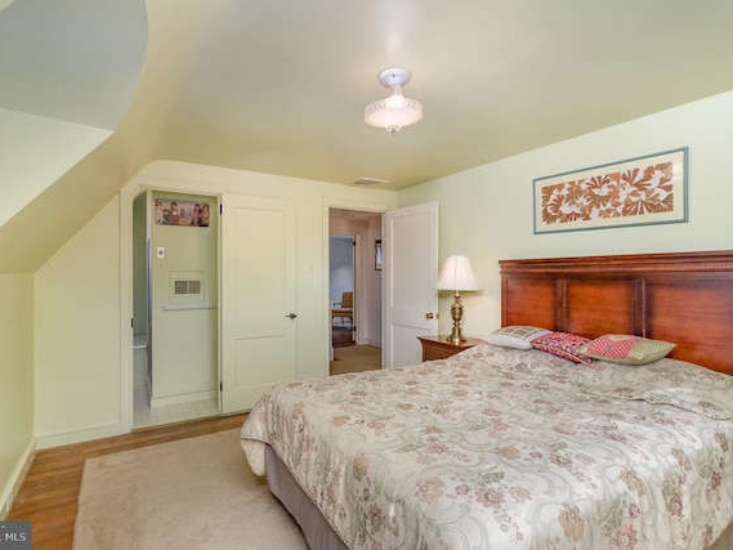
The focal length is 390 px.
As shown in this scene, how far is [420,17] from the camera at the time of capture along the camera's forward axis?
1.50m

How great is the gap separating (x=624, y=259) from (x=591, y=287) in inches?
11.3

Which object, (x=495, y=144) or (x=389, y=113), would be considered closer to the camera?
(x=389, y=113)

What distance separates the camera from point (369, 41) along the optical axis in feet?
5.43

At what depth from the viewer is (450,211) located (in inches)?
157

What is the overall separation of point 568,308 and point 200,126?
115 inches

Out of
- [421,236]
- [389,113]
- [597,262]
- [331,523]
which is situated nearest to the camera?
[331,523]

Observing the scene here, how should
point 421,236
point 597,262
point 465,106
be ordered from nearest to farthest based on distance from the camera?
point 465,106
point 597,262
point 421,236

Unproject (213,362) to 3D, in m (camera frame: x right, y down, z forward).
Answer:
(-1.68, 0.95, 4.15)

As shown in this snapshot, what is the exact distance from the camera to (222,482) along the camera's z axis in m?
2.42

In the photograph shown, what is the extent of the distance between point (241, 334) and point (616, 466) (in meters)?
3.13

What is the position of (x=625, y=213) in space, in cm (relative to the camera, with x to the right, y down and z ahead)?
(175, -42, 268)

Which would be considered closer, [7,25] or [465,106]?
[7,25]

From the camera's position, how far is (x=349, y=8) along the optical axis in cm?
143

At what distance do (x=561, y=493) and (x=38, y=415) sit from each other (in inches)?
140

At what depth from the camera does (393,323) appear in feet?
14.4

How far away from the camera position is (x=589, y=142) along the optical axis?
285cm

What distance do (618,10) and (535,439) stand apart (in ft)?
5.48

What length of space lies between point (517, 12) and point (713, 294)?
1.94 meters

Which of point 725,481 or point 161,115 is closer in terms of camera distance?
point 725,481

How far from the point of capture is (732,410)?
179 centimetres

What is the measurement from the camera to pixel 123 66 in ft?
4.52

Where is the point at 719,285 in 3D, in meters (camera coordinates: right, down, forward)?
(1.98, 0.06, 2.24)
